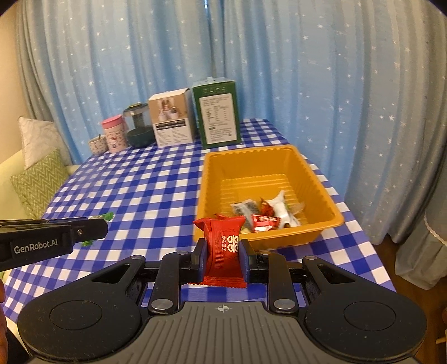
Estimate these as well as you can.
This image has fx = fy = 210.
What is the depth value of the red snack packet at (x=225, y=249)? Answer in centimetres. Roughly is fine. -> 14 centimetres
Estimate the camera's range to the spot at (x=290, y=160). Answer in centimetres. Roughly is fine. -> 46 centimetres
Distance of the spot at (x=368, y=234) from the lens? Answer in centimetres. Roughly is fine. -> 106 centimetres
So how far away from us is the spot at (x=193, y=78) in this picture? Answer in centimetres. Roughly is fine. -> 75 centimetres
